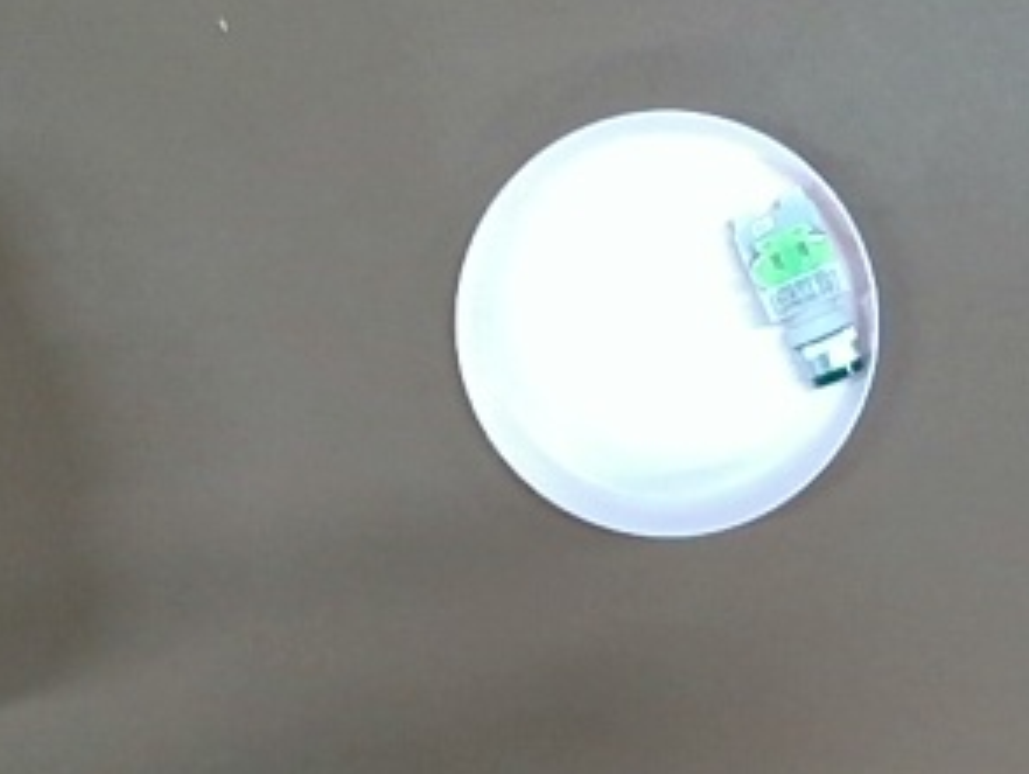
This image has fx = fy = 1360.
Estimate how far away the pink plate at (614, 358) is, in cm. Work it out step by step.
Physical size: about 18.5 cm
Edge pixels: (516, 173), (818, 475)
Size in pixels = sqrt((818 - 516)^2 + (475 - 173)^2) = 427 px
Depth = focal length * physical size / size in pixels = 1360 * 18.5 / 427 = 58.9 cm
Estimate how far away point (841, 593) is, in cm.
62.3
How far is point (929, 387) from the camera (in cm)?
60.5
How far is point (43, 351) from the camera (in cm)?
61.6
